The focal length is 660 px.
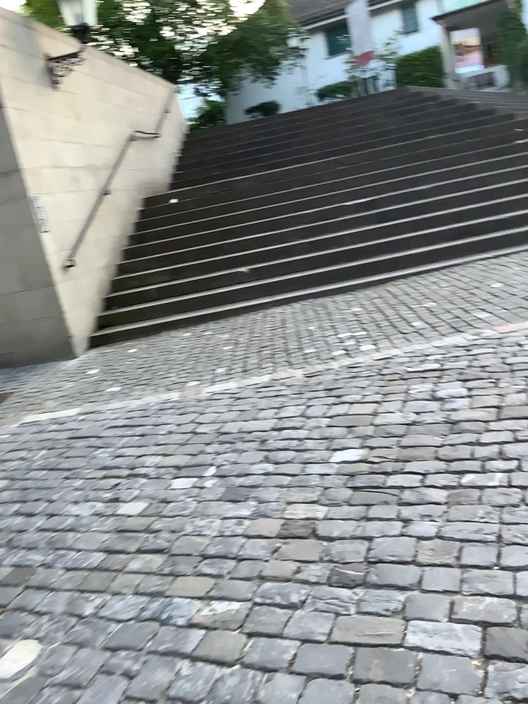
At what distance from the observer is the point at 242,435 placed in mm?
3686

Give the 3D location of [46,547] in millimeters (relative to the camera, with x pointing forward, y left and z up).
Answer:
(2859, 939, -843)

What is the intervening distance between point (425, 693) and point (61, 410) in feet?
12.5

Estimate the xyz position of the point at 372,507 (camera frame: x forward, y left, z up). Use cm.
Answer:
(259, -42, -60)

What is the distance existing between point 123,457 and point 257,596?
5.60 ft

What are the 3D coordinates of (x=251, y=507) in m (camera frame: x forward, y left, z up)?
(2.84, 0.05, -0.66)

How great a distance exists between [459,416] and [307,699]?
1.81 m

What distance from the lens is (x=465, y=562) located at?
213 cm

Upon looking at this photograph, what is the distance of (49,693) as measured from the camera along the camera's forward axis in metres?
1.97

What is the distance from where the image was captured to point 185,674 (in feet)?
6.33

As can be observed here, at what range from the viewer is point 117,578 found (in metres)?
2.50

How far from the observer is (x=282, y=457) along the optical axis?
3.27 metres

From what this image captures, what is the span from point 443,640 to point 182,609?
0.86 meters

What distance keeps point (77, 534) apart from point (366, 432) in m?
1.44

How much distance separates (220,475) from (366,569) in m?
1.15

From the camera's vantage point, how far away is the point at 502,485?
100.0 inches

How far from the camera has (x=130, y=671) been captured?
199 centimetres

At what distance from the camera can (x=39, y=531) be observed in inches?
119
